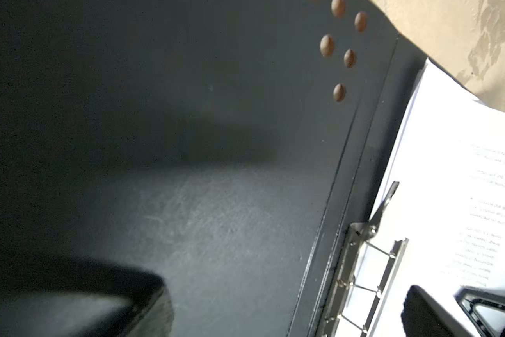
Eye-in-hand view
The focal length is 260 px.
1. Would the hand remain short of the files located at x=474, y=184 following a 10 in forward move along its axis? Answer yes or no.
no
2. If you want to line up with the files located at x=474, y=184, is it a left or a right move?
right
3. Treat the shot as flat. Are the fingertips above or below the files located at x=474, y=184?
below
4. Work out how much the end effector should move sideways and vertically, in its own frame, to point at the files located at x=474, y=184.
6.1 in right, 1.2 in down
